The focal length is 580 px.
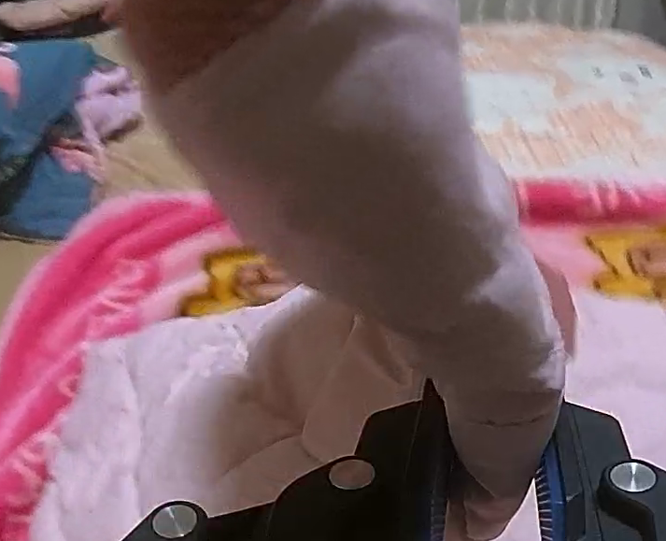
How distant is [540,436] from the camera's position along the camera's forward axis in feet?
0.272

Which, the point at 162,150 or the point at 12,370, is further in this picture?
the point at 162,150

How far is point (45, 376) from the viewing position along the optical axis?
474mm

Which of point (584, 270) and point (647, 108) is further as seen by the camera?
point (647, 108)

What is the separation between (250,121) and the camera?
0.058 m

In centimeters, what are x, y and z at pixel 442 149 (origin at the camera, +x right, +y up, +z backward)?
(1.1, 1.3, -6.0)

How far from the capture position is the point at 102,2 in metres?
1.638

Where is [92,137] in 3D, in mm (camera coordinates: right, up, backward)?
(-380, 189, -818)

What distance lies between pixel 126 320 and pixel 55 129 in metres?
0.395

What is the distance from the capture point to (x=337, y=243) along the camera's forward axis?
0.212 ft

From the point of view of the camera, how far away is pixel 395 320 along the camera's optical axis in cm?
7.1

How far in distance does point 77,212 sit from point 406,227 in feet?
2.371

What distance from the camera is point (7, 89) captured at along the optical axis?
64.6 centimetres

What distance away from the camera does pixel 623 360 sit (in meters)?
0.364

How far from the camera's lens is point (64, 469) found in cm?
34.2

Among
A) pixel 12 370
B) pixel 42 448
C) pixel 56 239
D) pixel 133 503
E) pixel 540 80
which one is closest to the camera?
pixel 133 503

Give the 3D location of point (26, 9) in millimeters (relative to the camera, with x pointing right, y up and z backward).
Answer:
(-1096, 813, -1611)

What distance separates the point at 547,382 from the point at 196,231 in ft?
1.884

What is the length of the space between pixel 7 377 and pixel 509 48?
126.1cm

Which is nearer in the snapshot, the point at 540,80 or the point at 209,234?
the point at 209,234

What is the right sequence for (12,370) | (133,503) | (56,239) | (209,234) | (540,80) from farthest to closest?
1. (540,80)
2. (56,239)
3. (209,234)
4. (12,370)
5. (133,503)

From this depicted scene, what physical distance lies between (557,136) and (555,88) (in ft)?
0.835

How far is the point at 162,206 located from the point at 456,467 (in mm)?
609
